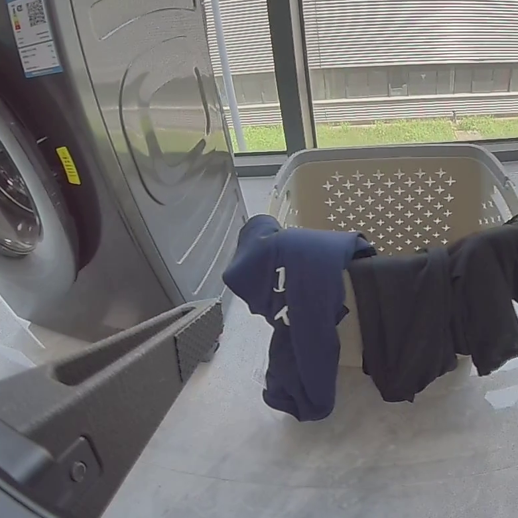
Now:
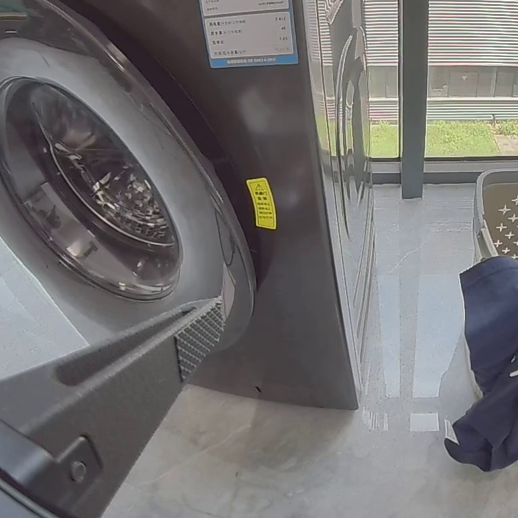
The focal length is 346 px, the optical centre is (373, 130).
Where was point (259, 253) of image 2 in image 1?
[76, 206]
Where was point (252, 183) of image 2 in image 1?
[59, 151]
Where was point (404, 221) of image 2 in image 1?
hidden
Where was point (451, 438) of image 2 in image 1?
[264, 385]
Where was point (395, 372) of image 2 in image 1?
[250, 334]
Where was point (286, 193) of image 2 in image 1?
[78, 157]
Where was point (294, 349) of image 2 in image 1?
[131, 293]
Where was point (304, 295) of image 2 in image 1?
[115, 240]
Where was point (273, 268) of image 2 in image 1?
[90, 217]
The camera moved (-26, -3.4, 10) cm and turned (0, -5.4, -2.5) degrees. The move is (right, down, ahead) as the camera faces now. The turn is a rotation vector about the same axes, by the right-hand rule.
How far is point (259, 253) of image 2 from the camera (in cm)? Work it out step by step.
Same point in image 1: (76, 206)
Lens distortion: too large to triangulate
Depth ≈ 31.5 cm
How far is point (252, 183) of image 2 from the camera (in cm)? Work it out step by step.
Same point in image 1: (59, 151)
Lens distortion: too large to triangulate
Depth ≈ 27.7 cm
